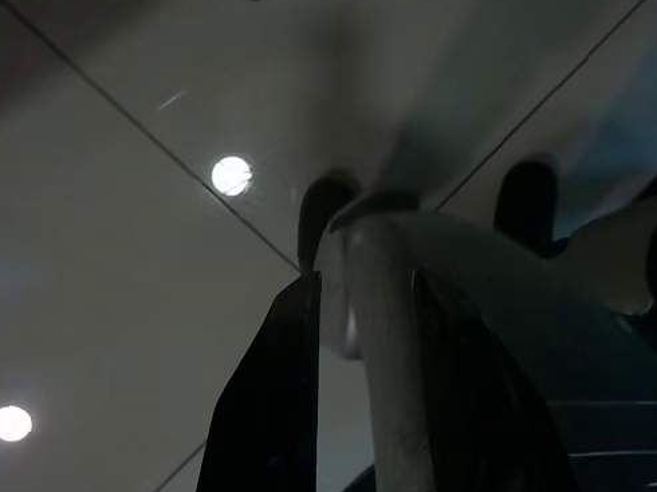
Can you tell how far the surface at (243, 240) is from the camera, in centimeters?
about 61.6 centimeters
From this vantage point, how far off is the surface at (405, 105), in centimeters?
about 59.8 centimeters
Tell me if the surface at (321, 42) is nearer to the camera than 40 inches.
yes
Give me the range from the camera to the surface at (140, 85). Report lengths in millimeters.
about 563 millimeters
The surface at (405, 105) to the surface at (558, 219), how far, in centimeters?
about 23.9 centimeters
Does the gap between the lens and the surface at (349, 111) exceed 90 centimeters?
no
